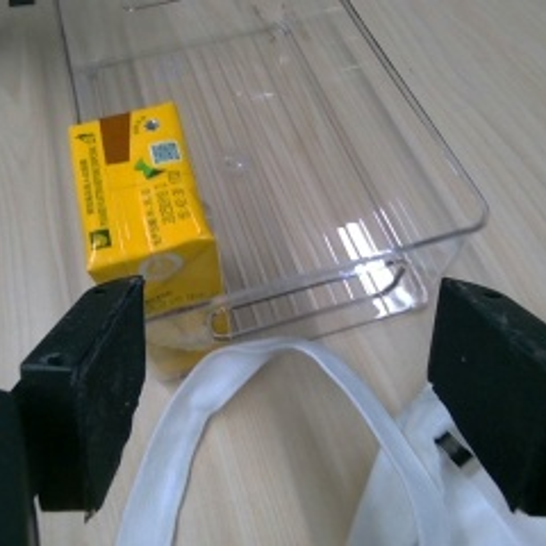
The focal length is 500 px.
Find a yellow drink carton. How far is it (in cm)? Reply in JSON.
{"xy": [146, 224], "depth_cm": 15.7}
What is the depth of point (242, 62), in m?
0.36
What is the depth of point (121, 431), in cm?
8.4
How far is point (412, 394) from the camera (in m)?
0.24
